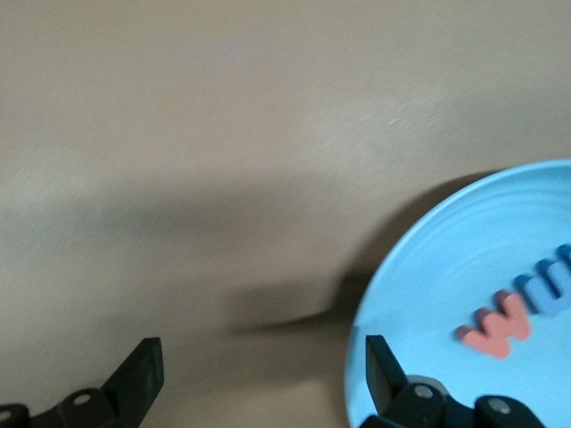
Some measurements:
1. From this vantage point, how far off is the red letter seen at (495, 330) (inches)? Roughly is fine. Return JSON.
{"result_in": 7}
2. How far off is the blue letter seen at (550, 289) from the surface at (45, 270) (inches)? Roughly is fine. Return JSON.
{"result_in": 10}
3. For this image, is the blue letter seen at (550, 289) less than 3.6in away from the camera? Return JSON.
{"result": false}
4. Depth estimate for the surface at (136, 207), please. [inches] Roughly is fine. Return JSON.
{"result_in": 7}
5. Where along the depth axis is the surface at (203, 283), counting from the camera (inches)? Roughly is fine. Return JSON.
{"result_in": 7}
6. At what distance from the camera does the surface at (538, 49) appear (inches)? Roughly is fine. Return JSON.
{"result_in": 7}
